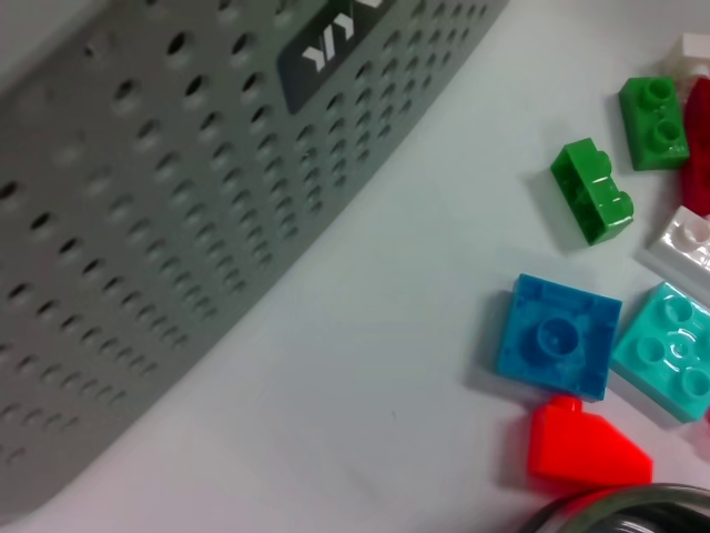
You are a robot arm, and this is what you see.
1. would the blue block near column 560, row 328 be more than 0.063 metres across
(Y/N)
N
2. How long is the green brick near column 649, row 100, measured along its longest visible side?
0.031 metres
